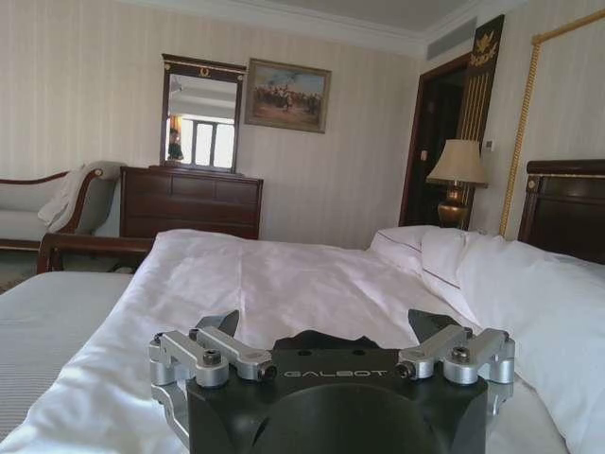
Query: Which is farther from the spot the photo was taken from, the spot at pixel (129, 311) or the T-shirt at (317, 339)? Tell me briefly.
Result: The more distant is the spot at pixel (129, 311).
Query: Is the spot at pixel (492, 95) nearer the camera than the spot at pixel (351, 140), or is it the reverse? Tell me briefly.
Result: That would be the spot at pixel (492, 95).
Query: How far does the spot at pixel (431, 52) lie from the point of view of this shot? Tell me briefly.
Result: Roughly 11.9ft.
